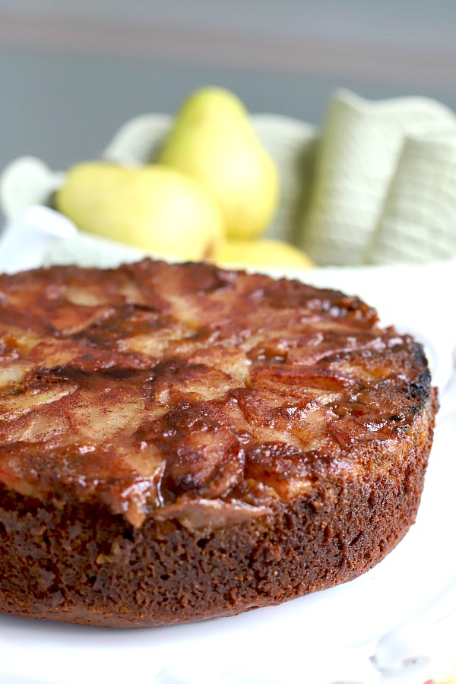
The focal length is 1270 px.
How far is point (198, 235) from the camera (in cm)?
66.5
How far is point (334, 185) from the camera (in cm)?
76.1
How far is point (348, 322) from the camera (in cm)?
51.2
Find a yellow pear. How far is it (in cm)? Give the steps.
Location: (142, 207)
Endpoints: (61, 186), (223, 230)
Span in pixels = √((223 − 61)² + (230 − 186)²) = 168 px
True span ≈ 8.8 cm
Distance = focal length × true span / span in pixels = 1270 × 8.8 / 168 = 66.5 cm
